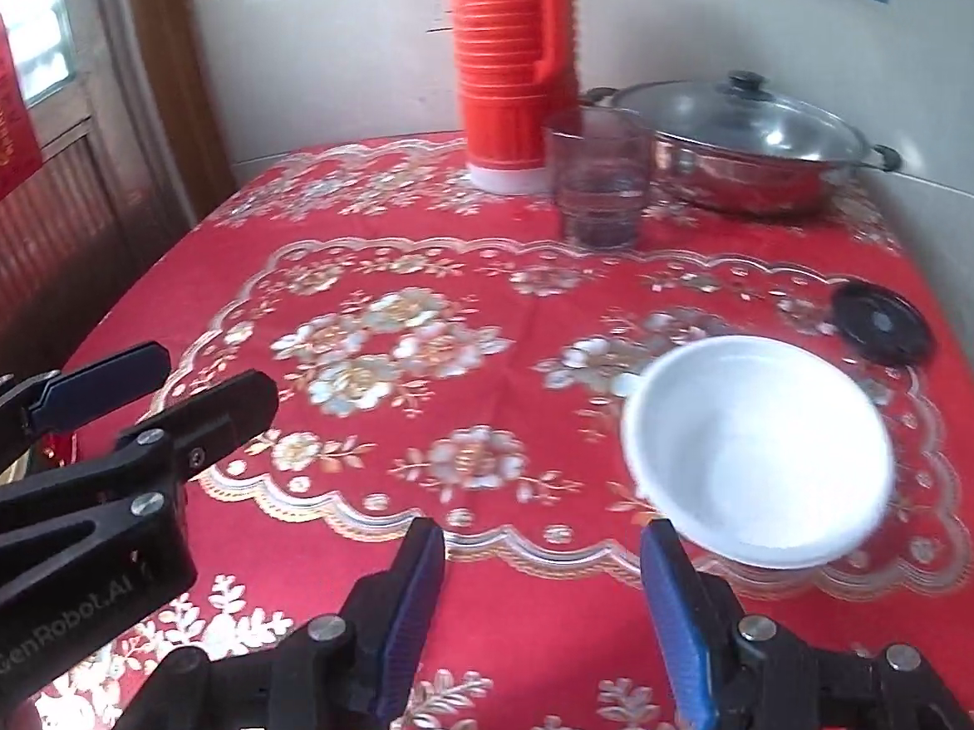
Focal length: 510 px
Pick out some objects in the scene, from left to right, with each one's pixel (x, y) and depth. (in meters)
- clear drinking glass: [599, 159]; 0.343 m
- stainless steel pot: [735, 145]; 0.479 m
- white bowl: [759, 452]; 0.258 m
- black round lid: [887, 330]; 0.304 m

